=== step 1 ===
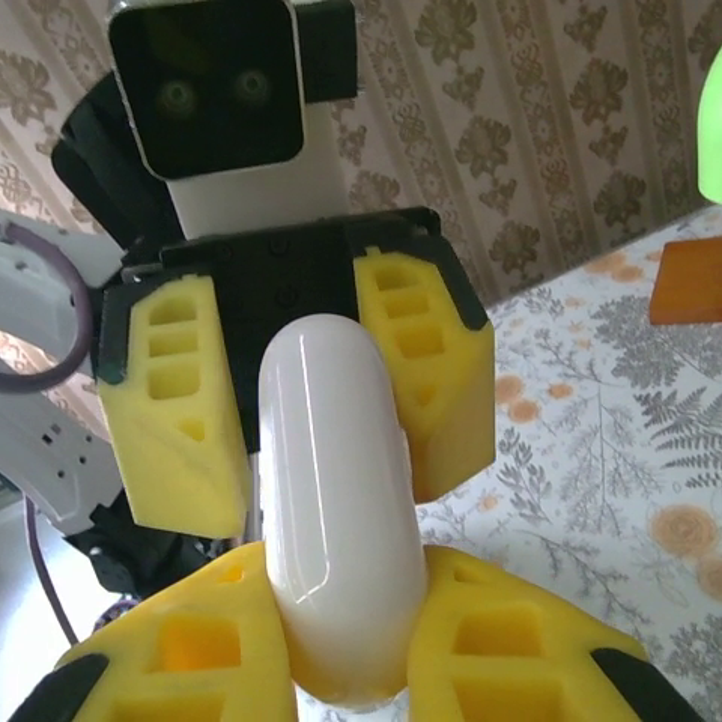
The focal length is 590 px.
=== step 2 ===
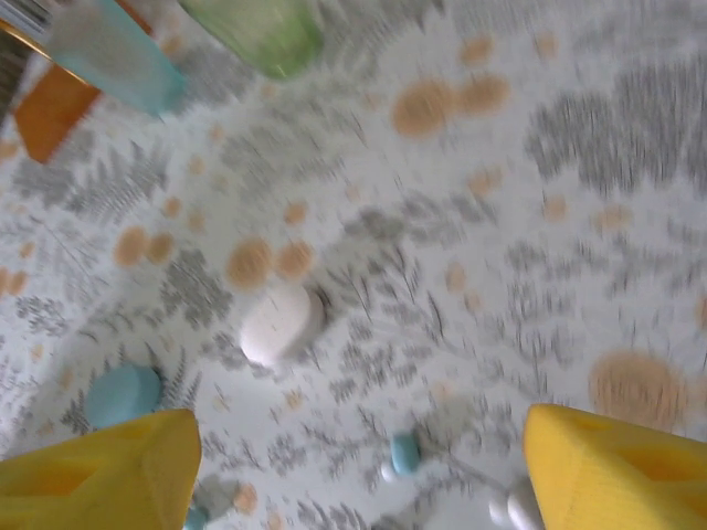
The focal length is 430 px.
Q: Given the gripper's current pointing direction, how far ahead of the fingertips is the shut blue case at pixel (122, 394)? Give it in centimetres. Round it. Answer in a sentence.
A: For the fingertips to be even with the shut blue case at pixel (122, 394), the arm must advance 18 cm.
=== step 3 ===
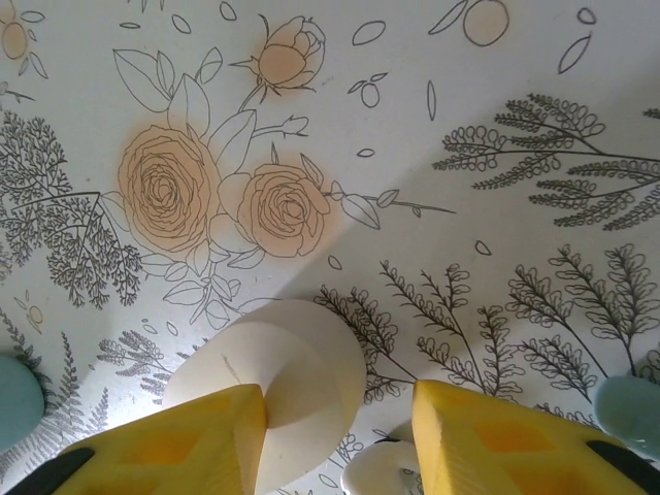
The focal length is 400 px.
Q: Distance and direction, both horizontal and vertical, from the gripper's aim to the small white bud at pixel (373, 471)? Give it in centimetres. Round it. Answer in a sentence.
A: Aiming the tool tip at the small white bud at pixel (373, 471) without moving forward requires 1 cm right and 3 cm down.
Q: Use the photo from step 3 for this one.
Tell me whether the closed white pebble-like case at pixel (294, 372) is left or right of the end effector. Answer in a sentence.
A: Measured against the claw, the closed white pebble-like case at pixel (294, 372) lies left.
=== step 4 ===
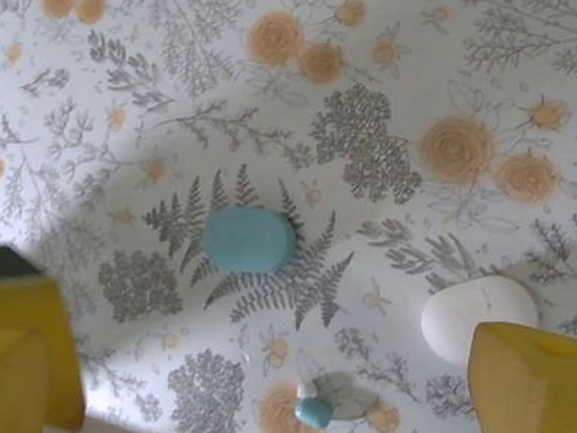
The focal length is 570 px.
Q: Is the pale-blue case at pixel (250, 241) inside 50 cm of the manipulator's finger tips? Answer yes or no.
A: Yes.
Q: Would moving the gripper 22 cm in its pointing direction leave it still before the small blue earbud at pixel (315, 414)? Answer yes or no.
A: No.
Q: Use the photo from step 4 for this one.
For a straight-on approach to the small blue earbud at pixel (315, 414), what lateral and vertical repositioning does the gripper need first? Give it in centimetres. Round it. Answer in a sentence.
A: The in-plane displacement between the gripper axis and the small blue earbud at pixel (315, 414) amounts to 4 cm right and 22 cm down.
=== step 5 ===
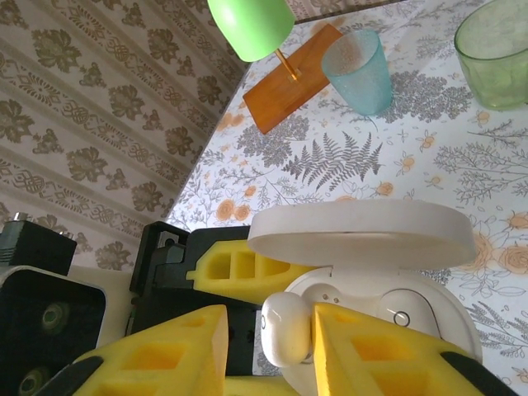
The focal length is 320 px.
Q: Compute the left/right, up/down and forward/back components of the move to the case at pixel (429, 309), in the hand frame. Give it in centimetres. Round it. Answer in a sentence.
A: To touch the case at pixel (429, 309), the robot must shift its gripper 4 cm right, 1 cm up and 0 cm back.
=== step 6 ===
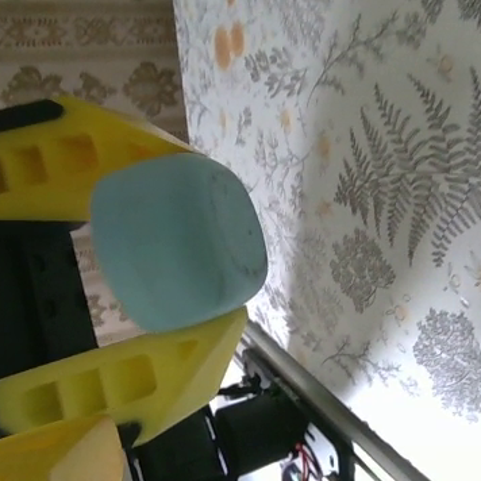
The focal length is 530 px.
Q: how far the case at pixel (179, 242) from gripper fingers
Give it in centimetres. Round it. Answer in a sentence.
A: From the fingertips, the distance to the case at pixel (179, 242) comes to 5 cm.
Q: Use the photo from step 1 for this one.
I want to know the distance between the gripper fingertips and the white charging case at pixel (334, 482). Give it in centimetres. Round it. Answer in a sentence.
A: The gap from the gripper tips to the white charging case at pixel (334, 482) is around 3 cm.
